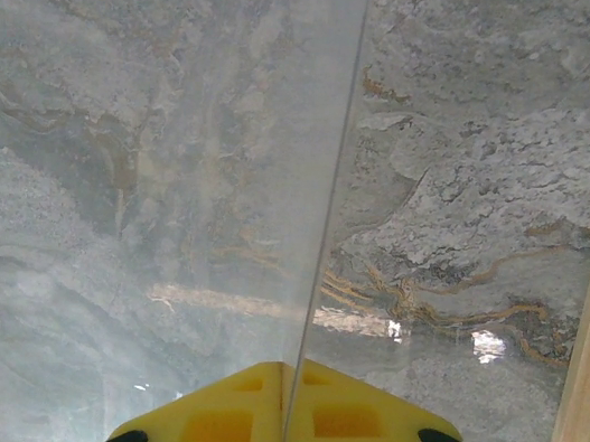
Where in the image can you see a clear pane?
(197,171)

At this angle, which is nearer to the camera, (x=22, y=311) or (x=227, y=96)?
(x=227, y=96)

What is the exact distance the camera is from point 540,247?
13.4 centimetres

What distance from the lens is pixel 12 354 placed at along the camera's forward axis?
0.226 m

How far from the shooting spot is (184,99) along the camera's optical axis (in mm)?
150

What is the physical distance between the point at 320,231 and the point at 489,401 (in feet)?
0.279

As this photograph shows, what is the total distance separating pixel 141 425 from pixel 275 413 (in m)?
0.021

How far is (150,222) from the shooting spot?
0.172 m

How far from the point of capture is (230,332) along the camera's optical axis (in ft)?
0.588

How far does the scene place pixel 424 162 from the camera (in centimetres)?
13.5

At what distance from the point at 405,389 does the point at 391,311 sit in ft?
0.110

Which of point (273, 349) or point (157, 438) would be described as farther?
point (273, 349)

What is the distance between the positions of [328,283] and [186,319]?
0.066 meters

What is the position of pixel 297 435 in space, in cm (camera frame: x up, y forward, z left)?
(-3.1, 6.2, 0.0)

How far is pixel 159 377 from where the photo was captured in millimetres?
200

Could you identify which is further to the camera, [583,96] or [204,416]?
[583,96]

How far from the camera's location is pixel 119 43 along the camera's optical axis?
0.150 metres

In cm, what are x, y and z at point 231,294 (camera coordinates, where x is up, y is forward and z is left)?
(-2.9, 17.3, 2.5)
